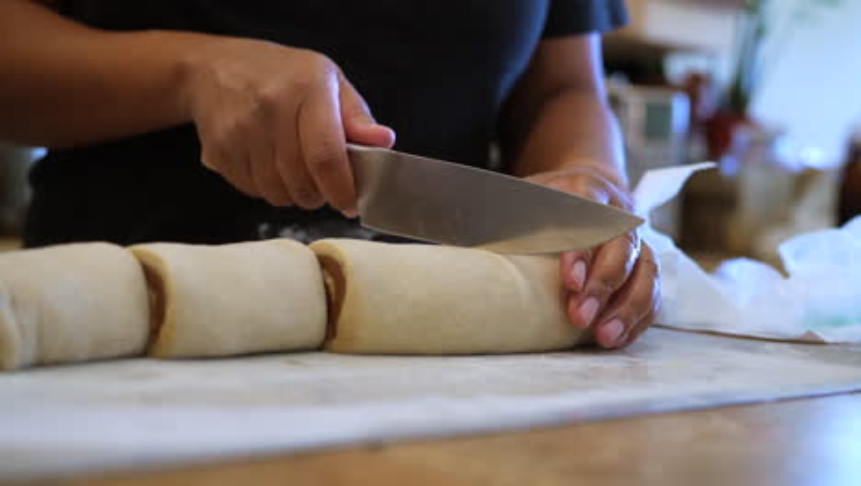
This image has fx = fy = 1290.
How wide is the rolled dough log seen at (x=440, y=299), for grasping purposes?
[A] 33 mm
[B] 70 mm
[B] 70 mm
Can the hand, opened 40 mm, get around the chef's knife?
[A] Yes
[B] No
[B] No
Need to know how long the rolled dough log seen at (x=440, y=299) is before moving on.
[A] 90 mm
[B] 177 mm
[B] 177 mm
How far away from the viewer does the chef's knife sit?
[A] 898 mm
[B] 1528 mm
[A] 898 mm
